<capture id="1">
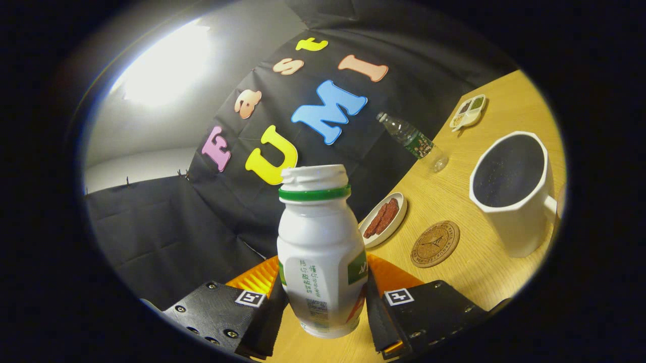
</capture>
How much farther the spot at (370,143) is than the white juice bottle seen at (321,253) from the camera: 23.9 inches.
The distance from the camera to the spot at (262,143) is 30.7 inches.
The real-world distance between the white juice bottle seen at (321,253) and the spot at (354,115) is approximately 28.3 inches.
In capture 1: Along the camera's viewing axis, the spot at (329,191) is 3.1 inches out.
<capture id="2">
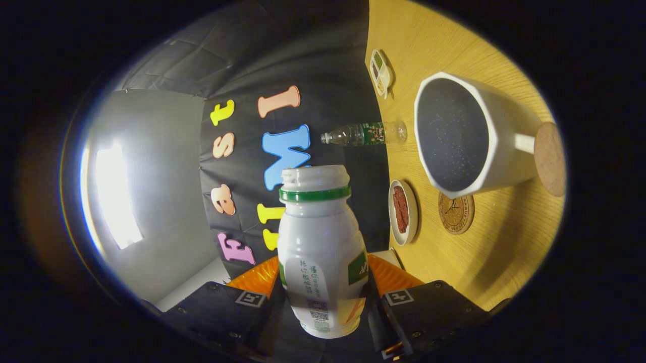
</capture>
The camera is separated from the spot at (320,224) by 3.1 inches.
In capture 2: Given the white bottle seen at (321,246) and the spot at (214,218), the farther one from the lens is the spot at (214,218).
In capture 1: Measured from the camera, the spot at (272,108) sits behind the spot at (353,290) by 25.2 inches.
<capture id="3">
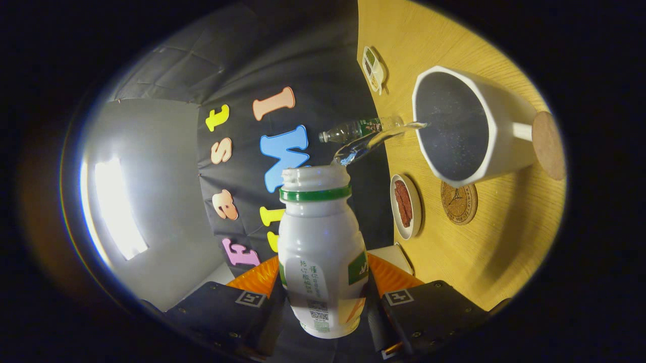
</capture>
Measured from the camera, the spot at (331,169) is 3.2 inches away.
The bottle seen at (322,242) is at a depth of 3.0 inches.
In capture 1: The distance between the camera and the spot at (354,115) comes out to 26.0 inches.
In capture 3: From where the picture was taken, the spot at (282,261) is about 3.2 inches away.
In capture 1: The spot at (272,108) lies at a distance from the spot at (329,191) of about 33.2 inches.
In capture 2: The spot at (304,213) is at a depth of 3.2 inches.
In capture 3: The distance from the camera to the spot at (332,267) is 3.0 inches.
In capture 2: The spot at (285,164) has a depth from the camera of 29.5 inches.
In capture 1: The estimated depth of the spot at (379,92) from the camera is 24.0 inches.
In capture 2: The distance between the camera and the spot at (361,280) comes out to 3.4 inches.
